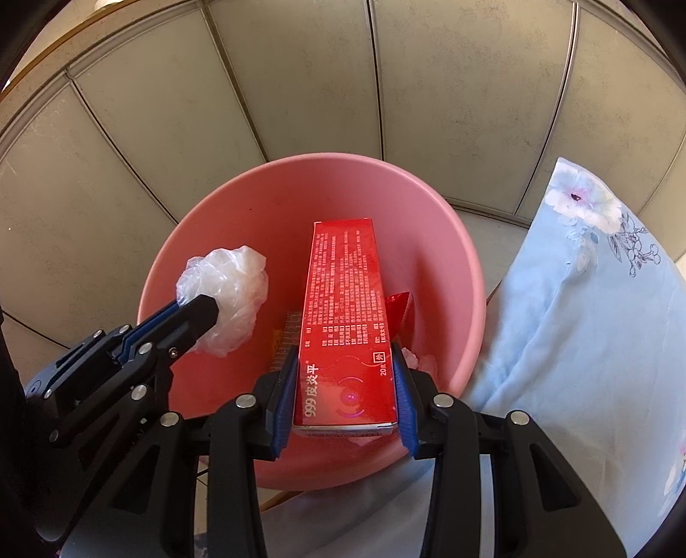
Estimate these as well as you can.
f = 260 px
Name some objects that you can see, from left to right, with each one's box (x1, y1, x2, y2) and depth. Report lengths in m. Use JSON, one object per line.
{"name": "pink plastic bucket", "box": [138, 153, 485, 490], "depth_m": 0.181}
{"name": "red plastic wrapper", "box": [385, 291, 410, 340], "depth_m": 0.234}

